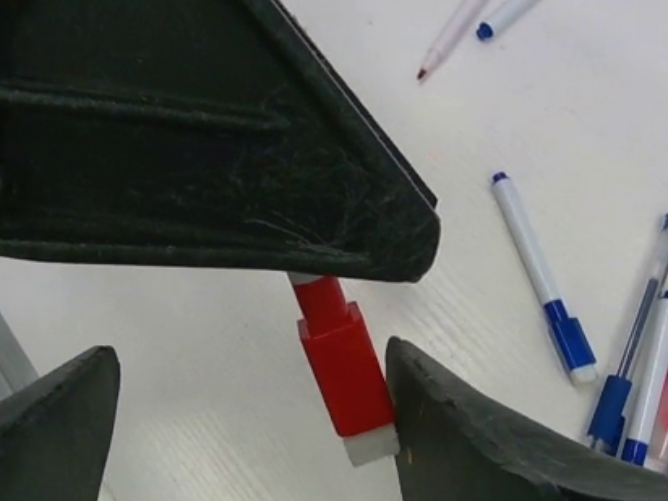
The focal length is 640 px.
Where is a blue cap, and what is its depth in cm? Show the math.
Pixel: (566, 331)
Edges: (552, 300), (582, 367)
Apparent size = sqrt((582 - 552)^2 + (367 - 300)^2) = 73 px
Real size ≈ 3.3 cm
Distance = focal length * real size / apparent size = 640 * 3.3 / 73 = 28.9 cm
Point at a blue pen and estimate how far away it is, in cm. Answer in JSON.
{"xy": [605, 425], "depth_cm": 27.7}
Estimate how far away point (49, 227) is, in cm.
10.0
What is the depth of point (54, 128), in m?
0.097
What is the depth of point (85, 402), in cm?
12.0
